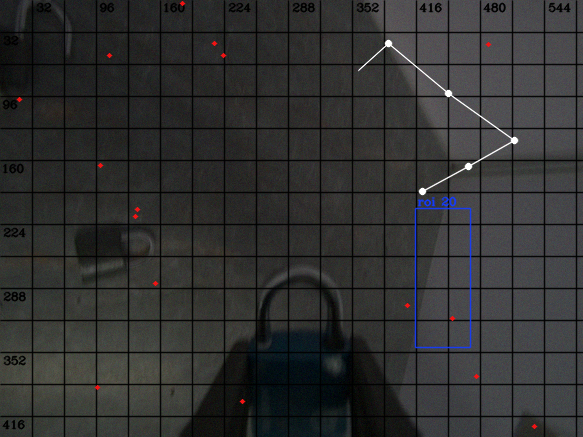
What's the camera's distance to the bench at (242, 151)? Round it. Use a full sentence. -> From the viewpoint of this photo, the bench at (242, 151) is 27 cm away.
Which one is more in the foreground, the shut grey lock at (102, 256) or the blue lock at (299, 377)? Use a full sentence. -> The shut grey lock at (102, 256) and the blue lock at (299, 377) differ in depth, and the closer of them is the blue lock.
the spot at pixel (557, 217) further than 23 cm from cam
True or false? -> True
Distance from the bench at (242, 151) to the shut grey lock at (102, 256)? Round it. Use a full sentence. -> The distance from the shut grey lock at (102, 256) to the bench at (242, 151) is 15 cm.
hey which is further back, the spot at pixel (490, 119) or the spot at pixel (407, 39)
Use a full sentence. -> Of the spot at pixel (490, 119) and the spot at pixel (407, 39), the one with the larger depth is the spot at pixel (490, 119).
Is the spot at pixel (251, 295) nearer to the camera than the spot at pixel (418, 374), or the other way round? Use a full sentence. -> Of the spot at pixel (418, 374) and the spot at pixel (251, 295), the one in front from the camera's view is the spot at pixel (251, 295).
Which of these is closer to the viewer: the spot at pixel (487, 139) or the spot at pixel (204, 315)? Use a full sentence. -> Of the spot at pixel (487, 139) and the spot at pixel (204, 315), the one in front from the camera's view is the spot at pixel (204, 315).
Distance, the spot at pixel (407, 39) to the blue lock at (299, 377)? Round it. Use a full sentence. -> Between the spot at pixel (407, 39) and the blue lock at (299, 377), the distance is 54 cm.
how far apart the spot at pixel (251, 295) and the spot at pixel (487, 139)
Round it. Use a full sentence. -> Measured in 3D, the distance from the spot at pixel (251, 295) to the spot at pixel (487, 139) is 65 cm.
